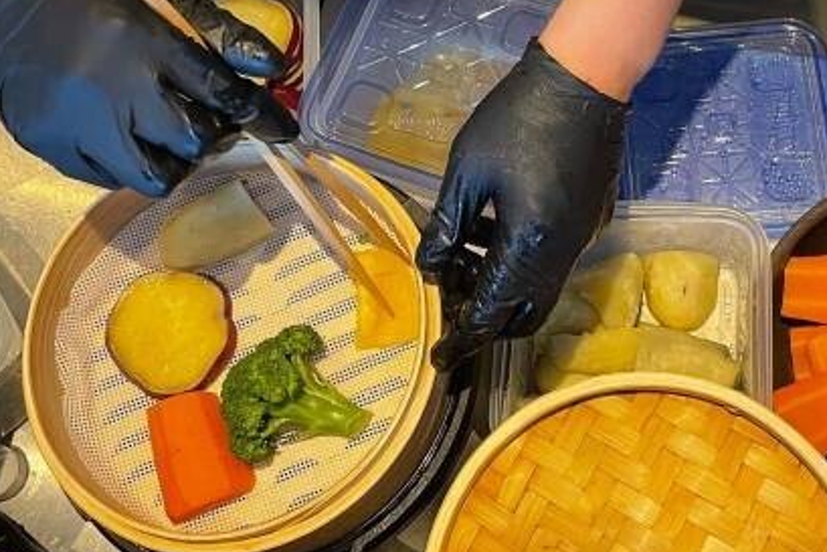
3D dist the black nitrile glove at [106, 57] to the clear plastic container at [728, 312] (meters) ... 0.358
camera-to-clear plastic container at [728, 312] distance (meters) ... 0.963
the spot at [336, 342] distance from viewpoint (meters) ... 0.900
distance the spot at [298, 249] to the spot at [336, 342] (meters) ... 0.059
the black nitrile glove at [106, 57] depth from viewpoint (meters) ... 0.822
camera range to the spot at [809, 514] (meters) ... 0.782
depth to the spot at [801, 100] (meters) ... 1.036
